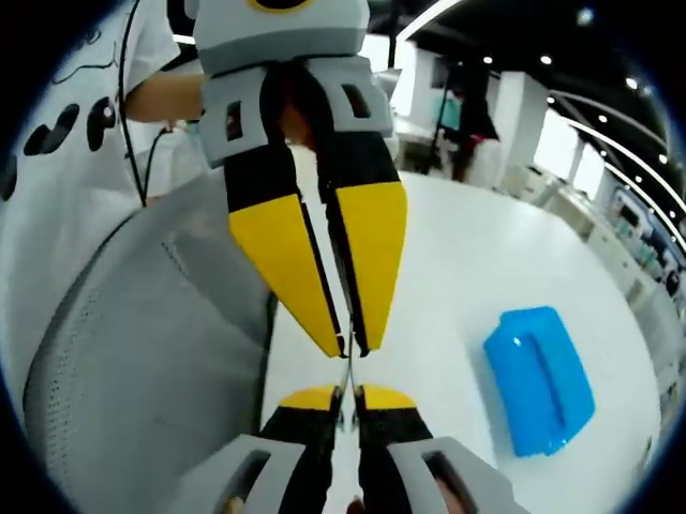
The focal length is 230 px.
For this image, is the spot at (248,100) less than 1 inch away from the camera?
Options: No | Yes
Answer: No
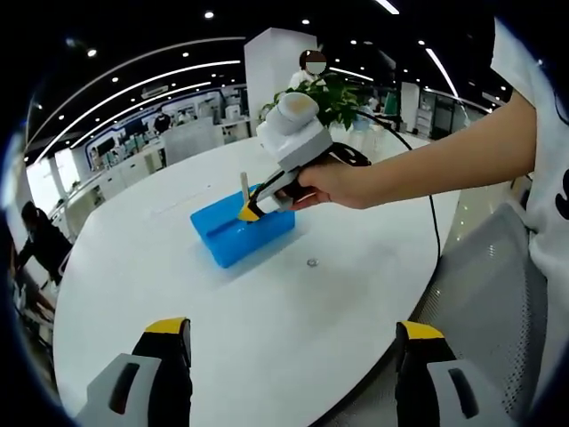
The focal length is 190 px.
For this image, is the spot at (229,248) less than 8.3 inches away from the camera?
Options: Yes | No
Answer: No
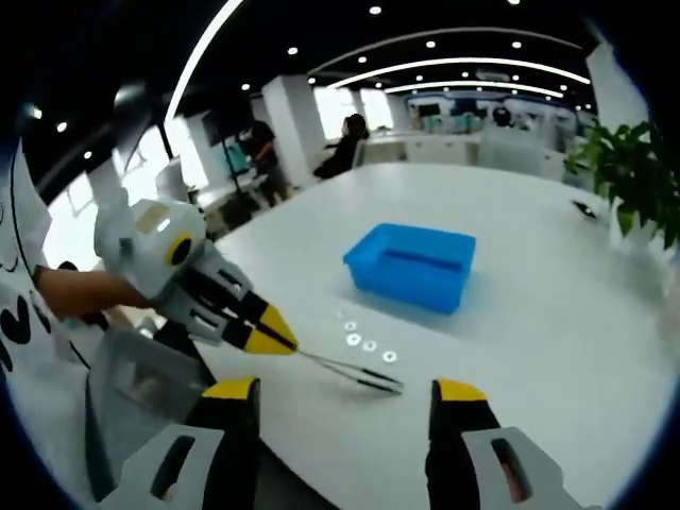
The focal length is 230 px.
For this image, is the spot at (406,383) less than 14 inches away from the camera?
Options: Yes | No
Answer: Yes
